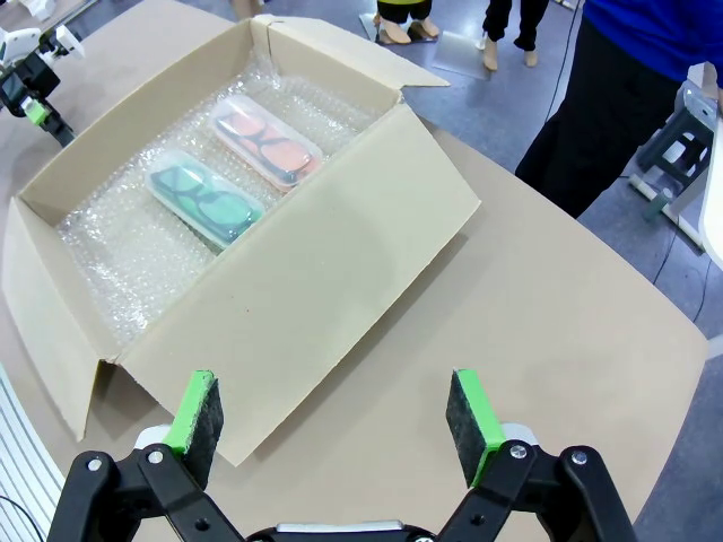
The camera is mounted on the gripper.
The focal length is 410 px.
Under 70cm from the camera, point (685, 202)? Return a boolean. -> false
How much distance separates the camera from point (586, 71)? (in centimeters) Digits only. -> 63.6
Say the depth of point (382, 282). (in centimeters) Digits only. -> 34.8
